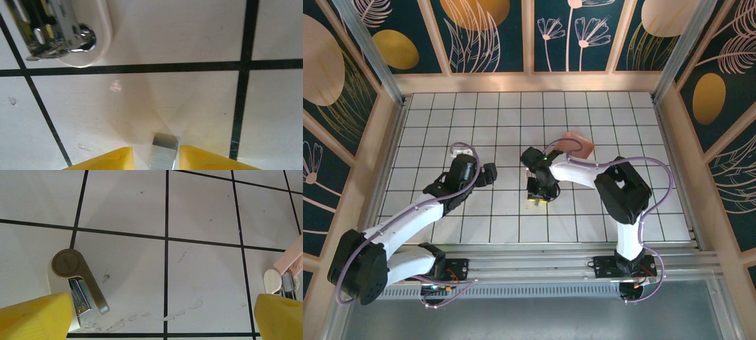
The gap between the jaw tips and the stapler seen at <298, 257> is about 18 cm.
